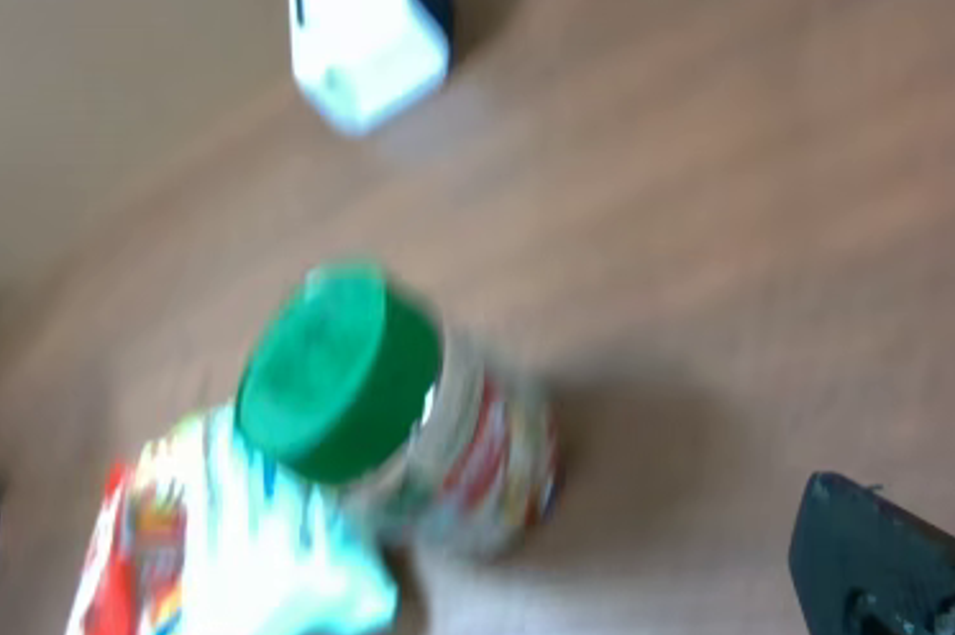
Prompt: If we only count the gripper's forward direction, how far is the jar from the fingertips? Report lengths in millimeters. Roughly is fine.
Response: 105

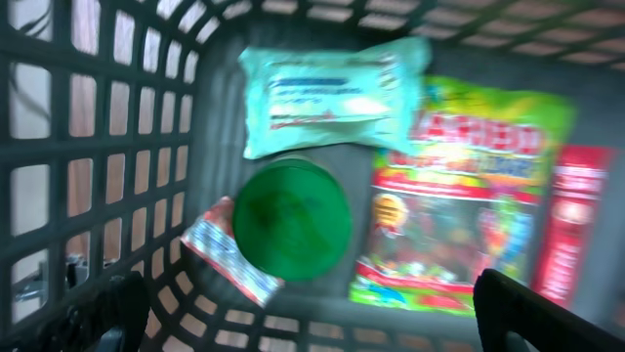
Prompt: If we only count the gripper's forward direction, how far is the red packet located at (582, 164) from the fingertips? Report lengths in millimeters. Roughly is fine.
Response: 155

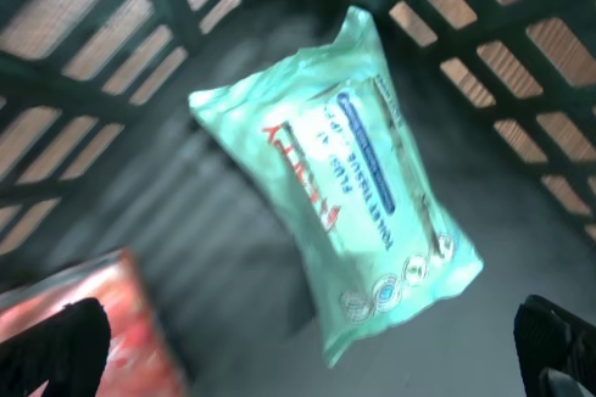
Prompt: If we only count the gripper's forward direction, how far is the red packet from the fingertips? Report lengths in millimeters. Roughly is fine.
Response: 30

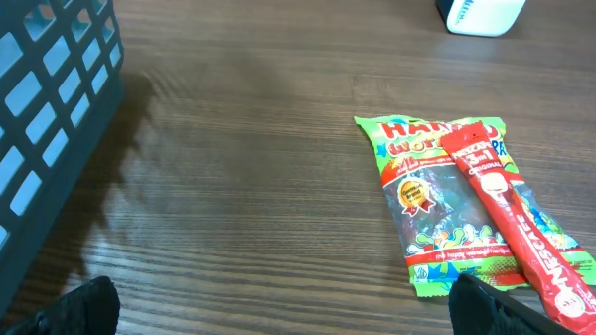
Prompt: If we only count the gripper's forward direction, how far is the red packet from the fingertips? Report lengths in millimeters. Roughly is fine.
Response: 69

